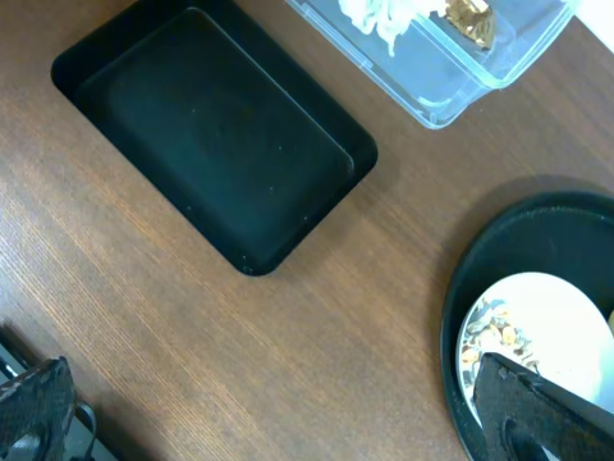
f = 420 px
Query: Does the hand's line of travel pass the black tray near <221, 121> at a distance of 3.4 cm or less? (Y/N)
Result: N
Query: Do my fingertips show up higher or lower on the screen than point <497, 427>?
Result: higher
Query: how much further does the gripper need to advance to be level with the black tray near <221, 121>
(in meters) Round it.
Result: roughly 0.36 m
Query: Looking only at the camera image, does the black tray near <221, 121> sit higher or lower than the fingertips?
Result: higher
